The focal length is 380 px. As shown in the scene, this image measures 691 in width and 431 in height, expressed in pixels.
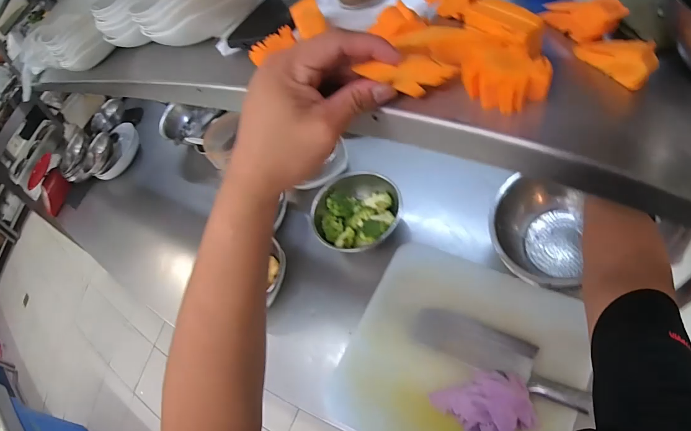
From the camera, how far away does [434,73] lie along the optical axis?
0.228 metres

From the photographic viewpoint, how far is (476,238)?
0.704m

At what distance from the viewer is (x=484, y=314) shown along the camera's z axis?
1.873 feet

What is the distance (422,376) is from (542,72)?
1.601ft

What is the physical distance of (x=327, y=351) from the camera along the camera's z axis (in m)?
0.650

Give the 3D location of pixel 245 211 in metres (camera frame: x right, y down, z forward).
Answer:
(-0.064, -0.003, 0.238)

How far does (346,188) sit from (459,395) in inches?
17.74

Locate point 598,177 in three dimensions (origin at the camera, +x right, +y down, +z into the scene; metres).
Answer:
(0.153, -0.026, 0.196)

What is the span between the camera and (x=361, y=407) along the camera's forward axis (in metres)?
0.573

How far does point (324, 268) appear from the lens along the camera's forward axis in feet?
2.483

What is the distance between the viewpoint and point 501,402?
44.9cm

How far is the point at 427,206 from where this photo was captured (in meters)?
0.766

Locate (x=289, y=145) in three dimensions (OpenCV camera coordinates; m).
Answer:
(-0.035, -0.041, 0.226)

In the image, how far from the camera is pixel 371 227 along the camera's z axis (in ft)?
2.270
